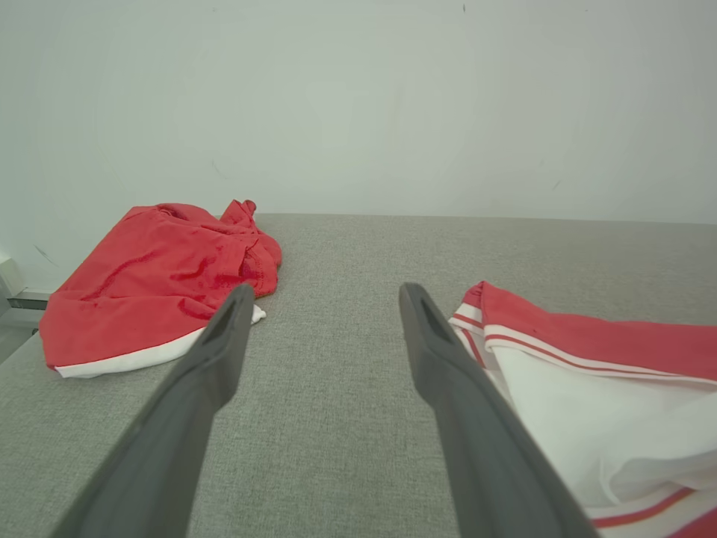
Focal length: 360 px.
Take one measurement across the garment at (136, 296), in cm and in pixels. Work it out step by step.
Physical size ≈ 24.6 cm
Endpoints: (46, 360), (253, 214)
Size in the image = √((253 − 46)² + (360 − 214)²) = 253 px
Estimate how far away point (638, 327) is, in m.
0.240
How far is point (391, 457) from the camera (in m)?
0.197
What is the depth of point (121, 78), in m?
0.587
